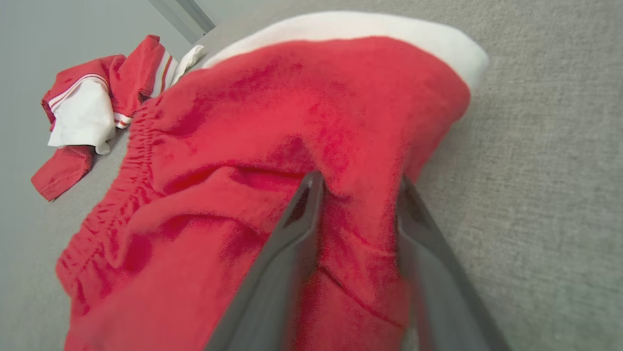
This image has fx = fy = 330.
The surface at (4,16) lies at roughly 68cm from the camera.
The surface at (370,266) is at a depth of 8cm.
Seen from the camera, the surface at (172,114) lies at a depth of 13cm.
